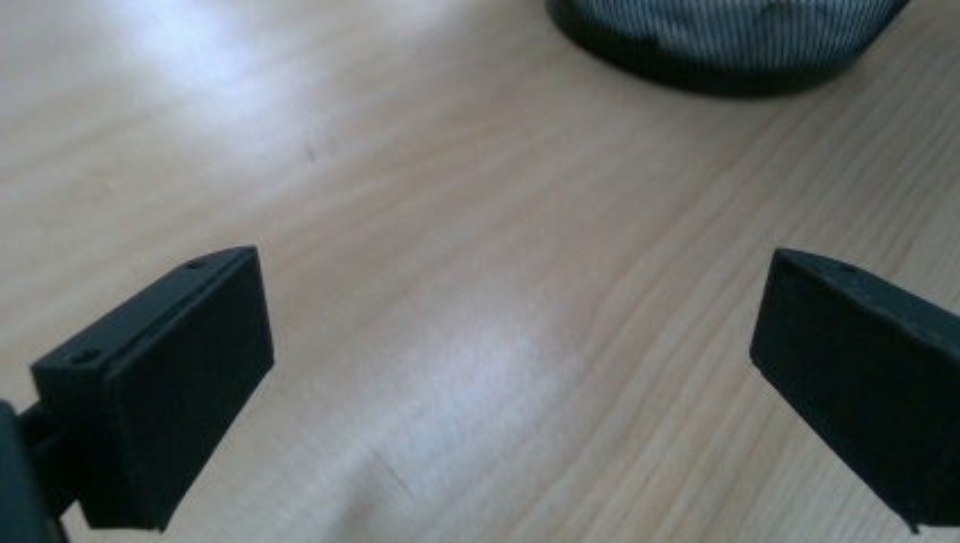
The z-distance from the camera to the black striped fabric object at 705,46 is 23 centimeters.
